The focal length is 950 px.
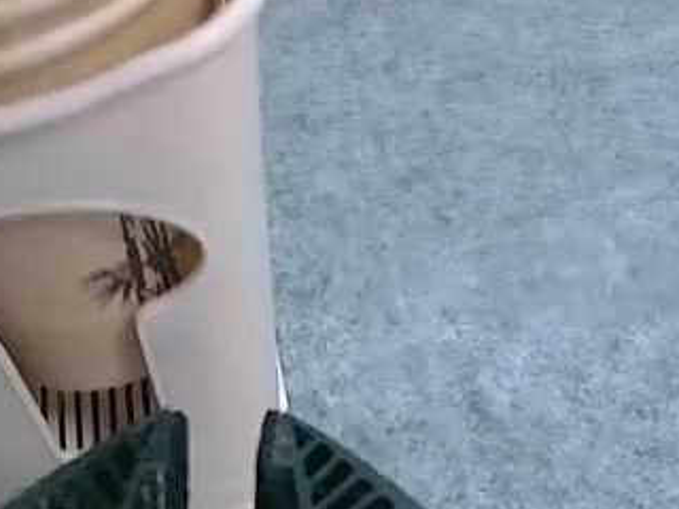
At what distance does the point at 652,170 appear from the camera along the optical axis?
1.075 ft

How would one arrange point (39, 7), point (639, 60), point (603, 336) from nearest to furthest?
point (39, 7) < point (603, 336) < point (639, 60)

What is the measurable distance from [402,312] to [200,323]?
0.446 feet

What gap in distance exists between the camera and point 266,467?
11.9cm

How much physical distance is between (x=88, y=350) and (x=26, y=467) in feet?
0.13

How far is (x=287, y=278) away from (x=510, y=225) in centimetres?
7.3

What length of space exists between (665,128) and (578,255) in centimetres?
7.1

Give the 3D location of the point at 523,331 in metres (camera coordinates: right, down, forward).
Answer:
(0.053, 0.022, 0.282)

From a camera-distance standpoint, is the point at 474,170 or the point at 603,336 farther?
the point at 474,170

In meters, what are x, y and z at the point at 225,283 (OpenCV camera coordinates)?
(-0.018, 0.005, 0.151)

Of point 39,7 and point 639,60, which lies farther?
point 639,60

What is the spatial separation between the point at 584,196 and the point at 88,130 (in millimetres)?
234

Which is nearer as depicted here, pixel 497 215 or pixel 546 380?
pixel 546 380

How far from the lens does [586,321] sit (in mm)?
284

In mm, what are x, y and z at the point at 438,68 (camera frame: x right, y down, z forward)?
(37, -70, 368)

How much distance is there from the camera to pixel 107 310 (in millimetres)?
154

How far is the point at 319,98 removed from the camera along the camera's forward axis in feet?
1.17

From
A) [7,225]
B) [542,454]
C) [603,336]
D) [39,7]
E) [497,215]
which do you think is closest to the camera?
[39,7]

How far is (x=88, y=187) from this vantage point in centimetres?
12.0

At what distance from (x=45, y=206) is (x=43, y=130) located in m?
0.01

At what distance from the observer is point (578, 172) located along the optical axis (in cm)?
32.7

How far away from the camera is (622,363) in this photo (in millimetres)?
274

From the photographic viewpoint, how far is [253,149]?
136mm
